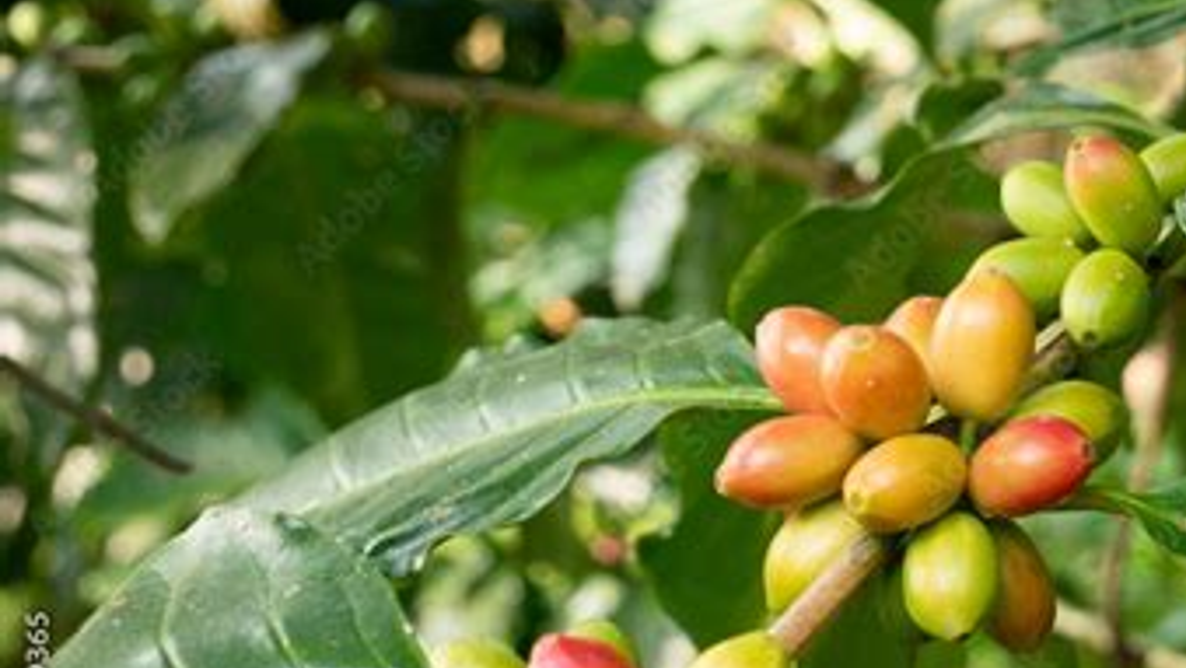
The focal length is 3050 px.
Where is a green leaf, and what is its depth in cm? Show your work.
Position in the image: (509, 435)
Opposite edges: (250, 505), (739, 344)
Apparent size = √((739 - 250)² + (505 - 344)²) = 515 px
Real size ≈ 5.7 cm
Depth = focal length × real size / apparent size = 3050 × 5.7 / 515 = 33.8 cm
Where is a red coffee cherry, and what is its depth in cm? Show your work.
Position in the image: (788, 463)
Opposite edges: (715, 480), (858, 442)
Apparent size = √((858 - 715)² + (480 - 442)²) = 148 px
Real size ≈ 1.5 cm
Depth = focal length × real size / apparent size = 3050 × 1.5 / 148 = 30.9 cm
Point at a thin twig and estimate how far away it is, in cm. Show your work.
Position in the image: (613, 124)
Opposite edges: (365, 75), (869, 187)
Apparent size = √((869 - 365)² + (187 - 75)²) = 516 px
Real size ≈ 9.4 cm
Depth = focal length × real size / apparent size = 3050 × 9.4 / 516 = 55.6 cm
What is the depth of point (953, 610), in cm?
29.0
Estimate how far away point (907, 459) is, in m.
0.290
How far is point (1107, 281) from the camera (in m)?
0.308
